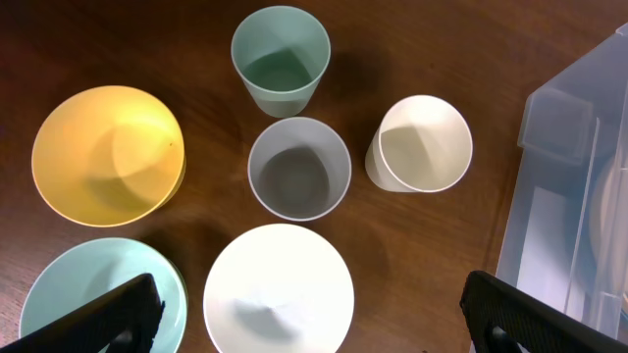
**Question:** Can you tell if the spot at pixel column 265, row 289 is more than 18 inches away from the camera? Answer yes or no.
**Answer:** no

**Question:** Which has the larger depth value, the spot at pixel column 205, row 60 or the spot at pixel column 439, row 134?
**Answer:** the spot at pixel column 205, row 60

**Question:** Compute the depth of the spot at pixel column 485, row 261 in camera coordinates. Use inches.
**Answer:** 12.6 inches

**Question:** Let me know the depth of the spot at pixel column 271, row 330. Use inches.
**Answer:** 11.2 inches

